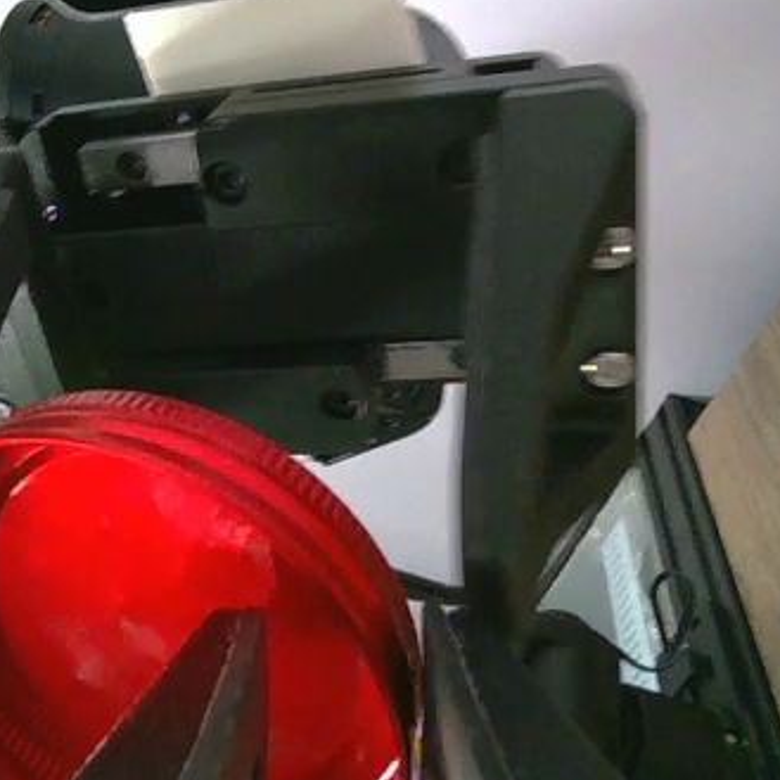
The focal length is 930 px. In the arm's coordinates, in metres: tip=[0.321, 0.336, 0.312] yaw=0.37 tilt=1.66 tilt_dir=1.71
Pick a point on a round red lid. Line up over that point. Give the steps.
Round red lid: pixel (43, 560)
Going straight down, the gripper lands at: (381, 672)
Offset right in the image ≈ -0.012 m
Offset up in the image ≈ 0.019 m
Image right, in the arm's axes = (cos(yaw), sin(yaw)) = (cos(0.37), sin(0.37)) = (0.932, 0.362)
Image up, in the arm's axes = (-sin(yaw), cos(yaw)) = (-0.362, 0.932)
Move = offset right × image right + offset up × image up = -0.012 × (0.932, 0.362) + 0.019 × (-0.362, 0.932) = (-0.018, 0.013) m
Target = tip + move = (0.321, 0.336) + (-0.018, 0.013) = (0.303, 0.349) m
Distance to move = √((-0.018)² + 0.013²) = 0.022 m
Lined up before moving (within 0.02 m)? 0.022 ≥ 0.02, so no
